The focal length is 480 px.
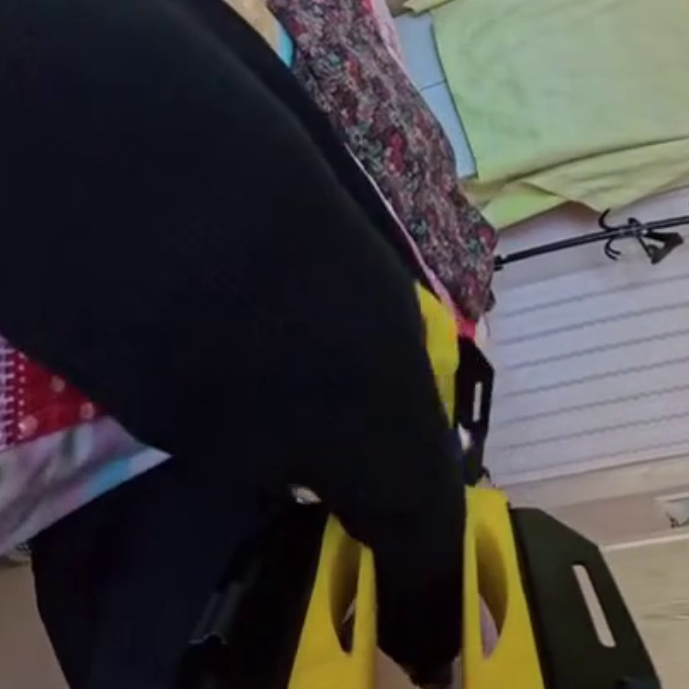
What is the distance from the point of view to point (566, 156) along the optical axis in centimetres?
173.2

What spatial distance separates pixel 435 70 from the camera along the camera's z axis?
1844 mm

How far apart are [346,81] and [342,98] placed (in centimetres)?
2.6

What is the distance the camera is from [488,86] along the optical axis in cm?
178.2

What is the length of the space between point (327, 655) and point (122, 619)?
0.629ft

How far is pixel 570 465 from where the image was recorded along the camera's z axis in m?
2.136

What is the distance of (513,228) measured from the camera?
207.7 centimetres

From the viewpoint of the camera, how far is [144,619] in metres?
0.203

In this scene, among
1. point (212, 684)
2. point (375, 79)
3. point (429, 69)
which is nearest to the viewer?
point (212, 684)

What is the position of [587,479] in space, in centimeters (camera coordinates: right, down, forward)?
(118.7, 61.5, 208.8)

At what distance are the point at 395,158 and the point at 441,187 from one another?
172 mm

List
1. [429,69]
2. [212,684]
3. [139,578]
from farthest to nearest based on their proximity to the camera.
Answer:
[429,69]
[139,578]
[212,684]

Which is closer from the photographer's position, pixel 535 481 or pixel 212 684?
pixel 212 684

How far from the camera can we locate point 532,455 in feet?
7.283

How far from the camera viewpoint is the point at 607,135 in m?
1.673

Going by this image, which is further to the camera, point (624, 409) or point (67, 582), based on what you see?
point (624, 409)

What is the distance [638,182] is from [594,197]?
20.2 centimetres

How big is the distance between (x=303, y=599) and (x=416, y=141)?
743 mm

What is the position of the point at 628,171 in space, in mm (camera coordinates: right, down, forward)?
(1081, -772, 1726)

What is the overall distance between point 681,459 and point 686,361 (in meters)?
0.482

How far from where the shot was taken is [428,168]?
75.8 cm

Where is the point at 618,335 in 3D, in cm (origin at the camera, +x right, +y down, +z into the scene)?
(123.8, -10.1, 201.6)
